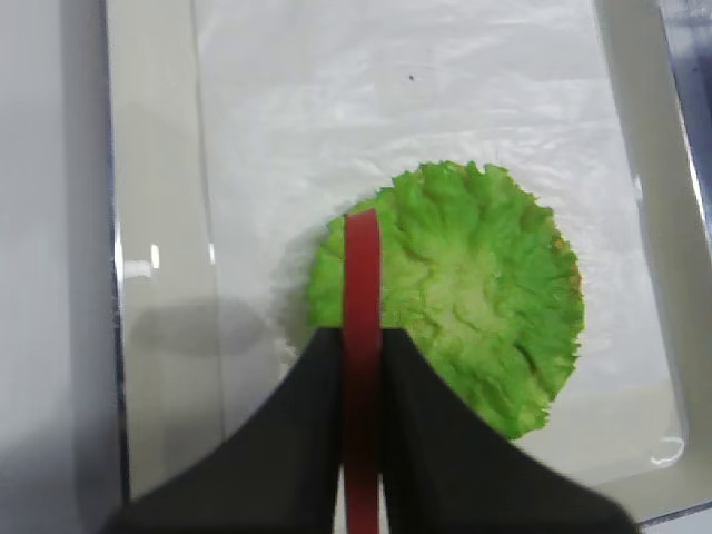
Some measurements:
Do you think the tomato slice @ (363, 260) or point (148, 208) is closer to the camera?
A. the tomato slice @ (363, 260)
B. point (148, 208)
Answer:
A
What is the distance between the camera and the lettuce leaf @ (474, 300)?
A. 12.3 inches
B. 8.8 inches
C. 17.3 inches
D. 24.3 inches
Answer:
B
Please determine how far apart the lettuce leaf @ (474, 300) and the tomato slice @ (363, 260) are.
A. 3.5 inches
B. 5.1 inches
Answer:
B
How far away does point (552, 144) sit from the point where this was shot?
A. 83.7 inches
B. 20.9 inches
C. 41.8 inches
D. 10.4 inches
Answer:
D
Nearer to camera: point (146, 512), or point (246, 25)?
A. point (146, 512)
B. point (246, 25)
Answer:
A
